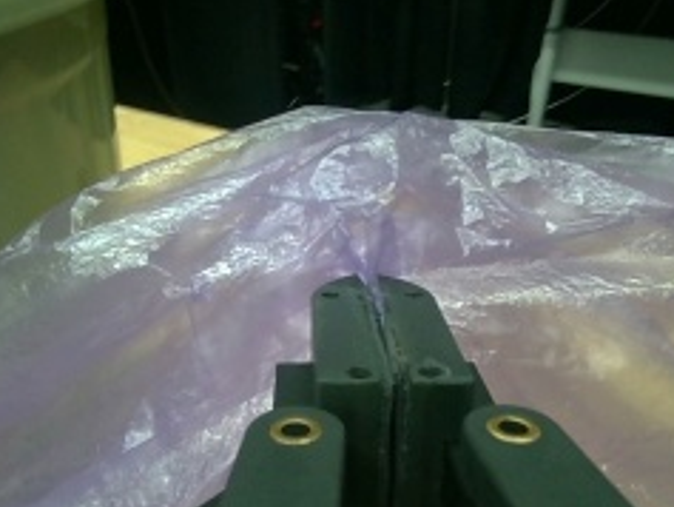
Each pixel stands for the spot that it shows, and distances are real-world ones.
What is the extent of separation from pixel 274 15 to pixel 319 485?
1.632 metres

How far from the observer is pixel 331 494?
6.0 centimetres

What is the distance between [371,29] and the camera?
2062 mm

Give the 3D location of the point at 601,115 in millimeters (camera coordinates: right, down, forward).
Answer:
(815, -425, 1956)

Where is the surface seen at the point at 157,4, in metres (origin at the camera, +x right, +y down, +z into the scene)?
(-0.461, -0.638, 1.591)

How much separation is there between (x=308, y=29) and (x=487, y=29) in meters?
0.588

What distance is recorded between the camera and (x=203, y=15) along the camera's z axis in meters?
1.592

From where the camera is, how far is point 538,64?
1.786 metres

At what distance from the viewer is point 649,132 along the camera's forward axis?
193.6cm

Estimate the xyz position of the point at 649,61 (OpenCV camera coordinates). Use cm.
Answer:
(84.5, -51.9, 172.1)

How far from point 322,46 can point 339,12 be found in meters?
0.169

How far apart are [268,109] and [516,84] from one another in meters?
0.839

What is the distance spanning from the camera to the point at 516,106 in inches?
80.88

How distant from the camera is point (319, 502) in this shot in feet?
0.192

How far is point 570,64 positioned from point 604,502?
1.914 metres

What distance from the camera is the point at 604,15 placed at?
70.89 inches

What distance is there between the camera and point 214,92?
1705 millimetres

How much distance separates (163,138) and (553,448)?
0.532 metres
